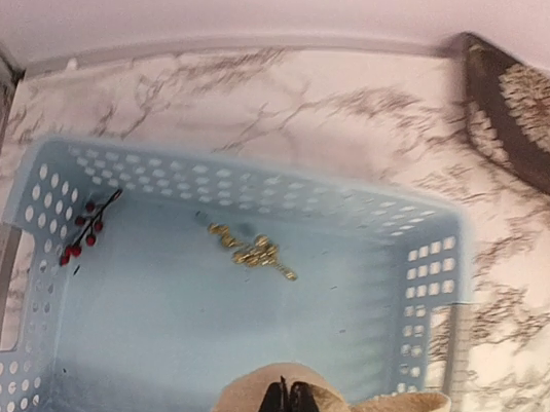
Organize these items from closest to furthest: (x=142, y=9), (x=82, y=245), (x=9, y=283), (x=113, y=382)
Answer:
(x=9, y=283), (x=113, y=382), (x=82, y=245), (x=142, y=9)

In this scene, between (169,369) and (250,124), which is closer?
(169,369)

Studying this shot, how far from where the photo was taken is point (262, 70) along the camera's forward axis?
1.064ft

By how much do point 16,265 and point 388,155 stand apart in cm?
31.4

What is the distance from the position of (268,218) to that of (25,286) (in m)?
0.19

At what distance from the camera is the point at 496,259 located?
0.942 feet

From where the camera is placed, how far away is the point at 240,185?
0.22m

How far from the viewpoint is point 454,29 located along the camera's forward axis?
355 millimetres

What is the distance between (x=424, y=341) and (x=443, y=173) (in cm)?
17.0

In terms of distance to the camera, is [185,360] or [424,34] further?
[424,34]

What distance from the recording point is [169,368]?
23.0 centimetres

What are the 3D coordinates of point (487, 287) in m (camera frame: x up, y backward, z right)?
(-0.075, -0.277, 0.200)

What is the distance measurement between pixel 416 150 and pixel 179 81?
23.8 centimetres

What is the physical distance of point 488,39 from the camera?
0.37 m

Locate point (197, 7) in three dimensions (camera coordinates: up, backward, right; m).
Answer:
(0.202, -0.309, -0.080)

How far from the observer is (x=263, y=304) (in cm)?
25.2

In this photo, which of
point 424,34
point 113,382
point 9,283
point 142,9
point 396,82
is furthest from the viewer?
point 424,34

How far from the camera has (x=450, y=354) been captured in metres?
0.18

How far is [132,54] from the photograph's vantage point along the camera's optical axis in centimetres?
32.2

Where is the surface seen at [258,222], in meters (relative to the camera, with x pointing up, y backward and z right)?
(-0.013, -0.270, -0.013)

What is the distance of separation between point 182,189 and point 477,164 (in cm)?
28.9

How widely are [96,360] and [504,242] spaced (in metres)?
0.38

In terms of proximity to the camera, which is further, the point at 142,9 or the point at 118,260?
the point at 142,9
